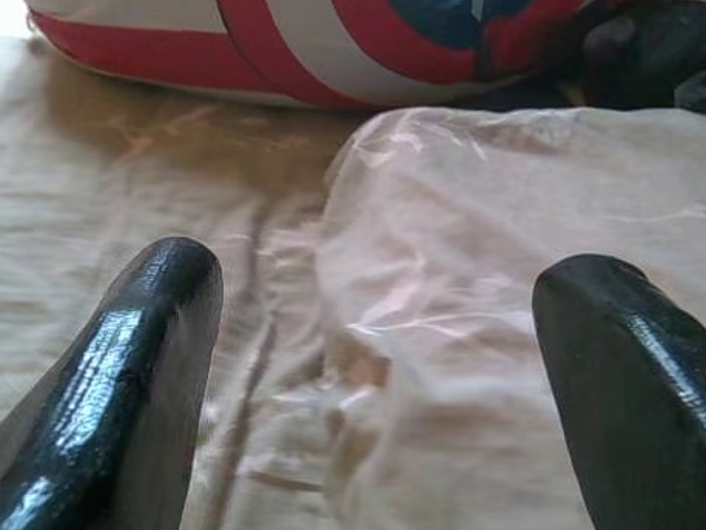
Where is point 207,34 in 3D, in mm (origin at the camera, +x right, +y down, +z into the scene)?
(-142, -226, 598)

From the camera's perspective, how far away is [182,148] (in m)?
0.63

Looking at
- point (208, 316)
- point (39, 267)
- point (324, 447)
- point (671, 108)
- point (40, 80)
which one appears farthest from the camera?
point (40, 80)

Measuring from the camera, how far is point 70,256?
51.5 cm

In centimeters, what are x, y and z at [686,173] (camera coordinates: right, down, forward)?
(26.2, -7.2, 49.0)

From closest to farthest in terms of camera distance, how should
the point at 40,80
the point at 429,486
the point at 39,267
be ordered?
the point at 429,486 → the point at 39,267 → the point at 40,80

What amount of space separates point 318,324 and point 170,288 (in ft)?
1.35

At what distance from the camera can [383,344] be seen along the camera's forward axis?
37.1 cm

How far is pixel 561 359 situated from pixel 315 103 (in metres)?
0.60

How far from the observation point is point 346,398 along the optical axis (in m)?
0.38

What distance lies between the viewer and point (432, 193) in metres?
0.47

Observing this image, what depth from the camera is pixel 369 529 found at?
0.30 meters

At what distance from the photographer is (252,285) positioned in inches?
20.56

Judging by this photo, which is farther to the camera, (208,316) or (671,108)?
(671,108)

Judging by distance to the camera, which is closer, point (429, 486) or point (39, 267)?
point (429, 486)

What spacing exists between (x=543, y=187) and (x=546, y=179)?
0.44 inches

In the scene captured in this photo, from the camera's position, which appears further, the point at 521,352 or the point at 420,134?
the point at 420,134

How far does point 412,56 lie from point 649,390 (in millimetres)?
576

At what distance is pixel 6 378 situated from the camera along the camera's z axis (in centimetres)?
42.7

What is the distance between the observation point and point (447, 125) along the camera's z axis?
21.05 inches

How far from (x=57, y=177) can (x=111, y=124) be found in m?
0.10

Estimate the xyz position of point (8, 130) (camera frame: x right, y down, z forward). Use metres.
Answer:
(-0.352, -0.138, 0.619)

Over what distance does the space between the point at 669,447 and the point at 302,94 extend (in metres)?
0.62
